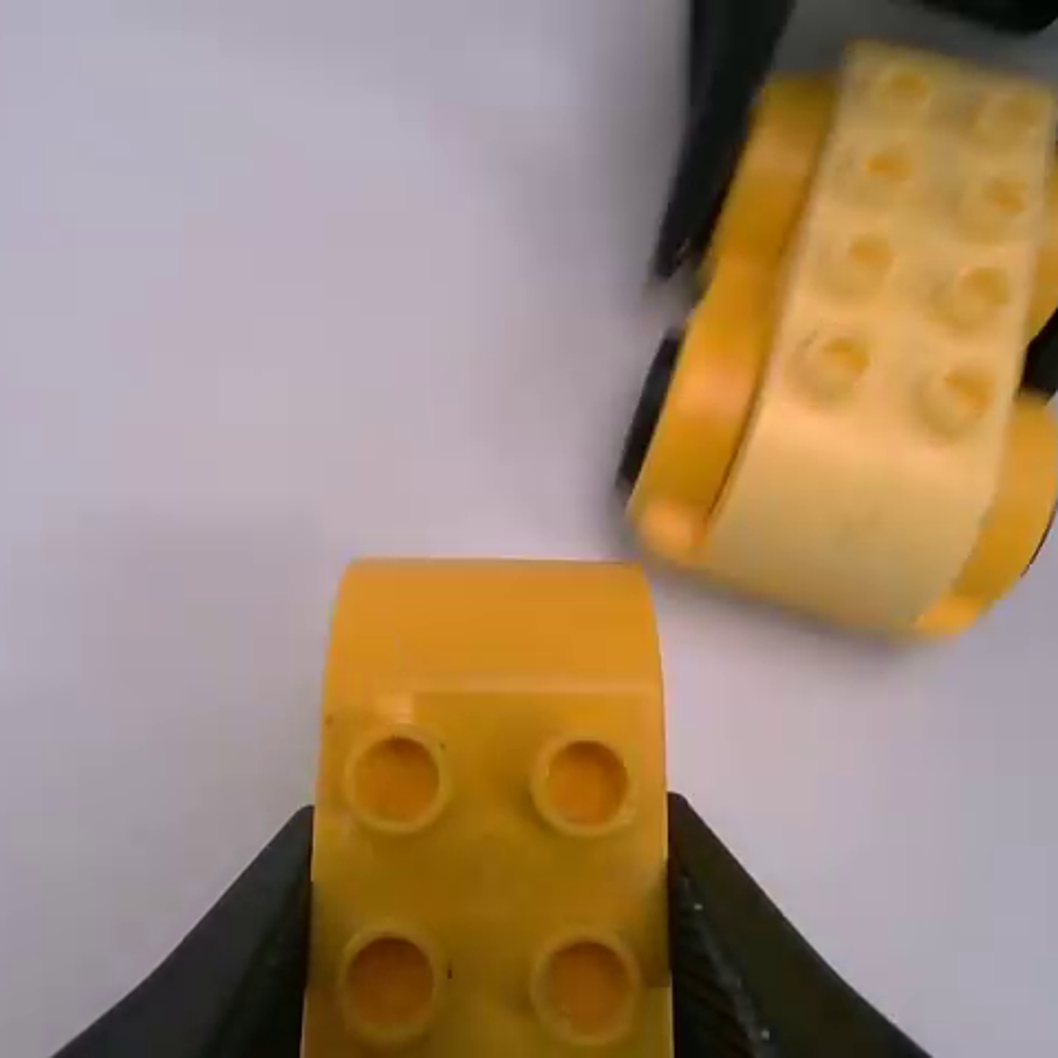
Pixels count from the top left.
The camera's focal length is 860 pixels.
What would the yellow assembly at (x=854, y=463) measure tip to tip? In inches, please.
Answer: 3.4
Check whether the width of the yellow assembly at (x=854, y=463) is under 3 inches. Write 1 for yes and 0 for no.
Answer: 1
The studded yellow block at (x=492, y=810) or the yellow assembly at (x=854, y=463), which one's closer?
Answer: studded yellow block
